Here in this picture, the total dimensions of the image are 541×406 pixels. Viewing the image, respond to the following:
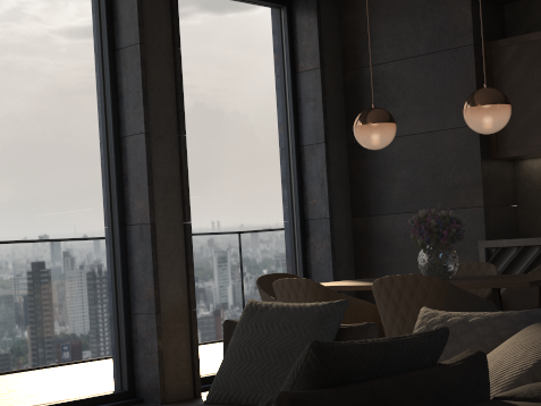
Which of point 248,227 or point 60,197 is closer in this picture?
point 60,197

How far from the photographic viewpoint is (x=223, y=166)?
7589 mm

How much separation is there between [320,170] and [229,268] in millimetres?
1155

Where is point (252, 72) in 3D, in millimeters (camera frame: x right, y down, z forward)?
(-148, -1024, 7913)

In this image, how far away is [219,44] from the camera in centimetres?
765

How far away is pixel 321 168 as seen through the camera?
8071mm

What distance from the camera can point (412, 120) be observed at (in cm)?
791

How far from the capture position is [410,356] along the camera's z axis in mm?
2429

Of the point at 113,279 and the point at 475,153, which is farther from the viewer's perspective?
the point at 475,153

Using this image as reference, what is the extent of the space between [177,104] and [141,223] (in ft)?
2.88

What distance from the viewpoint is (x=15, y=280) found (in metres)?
6.10

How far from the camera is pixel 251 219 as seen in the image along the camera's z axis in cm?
777

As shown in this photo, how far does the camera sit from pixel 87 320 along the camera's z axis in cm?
650

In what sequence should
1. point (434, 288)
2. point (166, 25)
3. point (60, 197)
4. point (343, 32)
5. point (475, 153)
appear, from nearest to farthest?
1. point (434, 288)
2. point (60, 197)
3. point (166, 25)
4. point (475, 153)
5. point (343, 32)

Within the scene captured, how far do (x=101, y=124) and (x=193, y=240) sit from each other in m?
1.14

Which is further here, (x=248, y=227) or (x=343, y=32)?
(x=343, y=32)

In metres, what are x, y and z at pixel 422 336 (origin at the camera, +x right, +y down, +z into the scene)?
(0.37, 0.33, 2.49)

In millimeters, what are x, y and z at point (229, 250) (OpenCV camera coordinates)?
(-312, 357, 7567)

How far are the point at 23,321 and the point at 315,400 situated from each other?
14.3 feet

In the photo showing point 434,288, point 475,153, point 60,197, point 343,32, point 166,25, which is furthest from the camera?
point 343,32

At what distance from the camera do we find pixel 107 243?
263 inches

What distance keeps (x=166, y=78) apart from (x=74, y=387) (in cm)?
217

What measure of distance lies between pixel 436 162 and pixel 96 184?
8.75 feet
